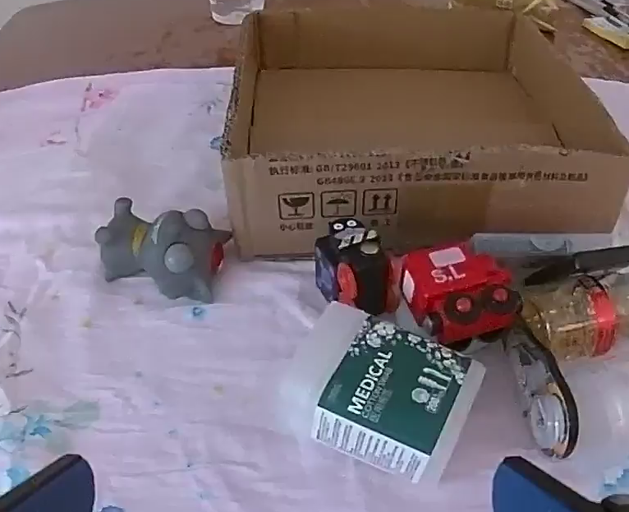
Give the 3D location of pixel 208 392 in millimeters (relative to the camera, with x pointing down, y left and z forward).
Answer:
(70, 55, 306)

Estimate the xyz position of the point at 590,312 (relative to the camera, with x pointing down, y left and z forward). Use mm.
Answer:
(27, -142, 292)

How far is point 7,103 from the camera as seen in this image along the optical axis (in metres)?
0.530

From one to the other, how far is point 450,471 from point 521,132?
295mm

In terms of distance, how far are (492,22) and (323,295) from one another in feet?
1.072

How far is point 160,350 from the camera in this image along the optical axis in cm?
32.5

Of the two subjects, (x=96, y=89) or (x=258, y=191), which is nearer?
(x=258, y=191)

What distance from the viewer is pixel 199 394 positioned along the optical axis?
30.4cm

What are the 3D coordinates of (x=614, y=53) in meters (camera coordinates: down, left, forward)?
(-0.248, -0.355, 0.639)

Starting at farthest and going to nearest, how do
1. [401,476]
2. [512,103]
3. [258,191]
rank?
[512,103]
[258,191]
[401,476]

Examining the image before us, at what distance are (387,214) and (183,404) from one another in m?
0.157

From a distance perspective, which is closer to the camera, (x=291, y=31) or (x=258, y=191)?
(x=258, y=191)

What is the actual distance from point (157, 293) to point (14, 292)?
9.4 cm

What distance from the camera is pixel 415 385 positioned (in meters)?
0.261

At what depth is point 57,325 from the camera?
33.3 cm

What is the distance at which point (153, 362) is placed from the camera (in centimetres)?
31.8

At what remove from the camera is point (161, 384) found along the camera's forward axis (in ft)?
1.013

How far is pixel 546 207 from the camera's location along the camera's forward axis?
1.164 feet

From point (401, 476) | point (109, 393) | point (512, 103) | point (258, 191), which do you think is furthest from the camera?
point (512, 103)

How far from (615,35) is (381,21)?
34.7 cm

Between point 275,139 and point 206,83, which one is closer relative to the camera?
point 275,139

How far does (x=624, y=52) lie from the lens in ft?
2.121

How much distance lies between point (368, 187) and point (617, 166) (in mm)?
153
